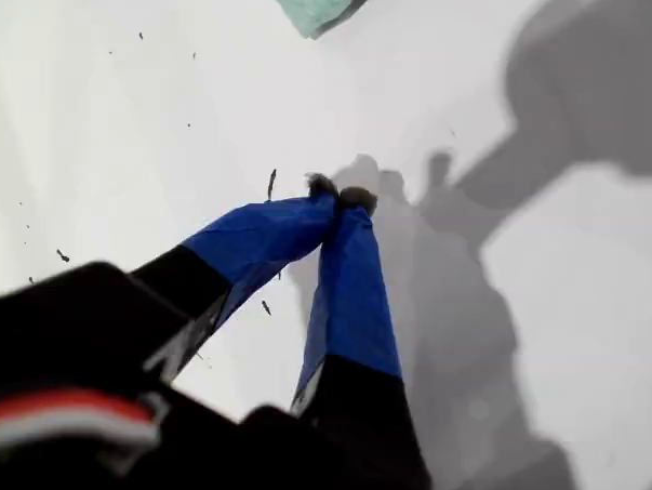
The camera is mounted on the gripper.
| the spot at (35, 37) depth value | 29.5 cm |
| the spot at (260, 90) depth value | 21.9 cm |
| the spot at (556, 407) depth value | 17.0 cm |
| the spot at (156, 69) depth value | 24.8 cm |
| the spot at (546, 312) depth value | 16.9 cm |
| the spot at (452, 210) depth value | 18.2 cm |
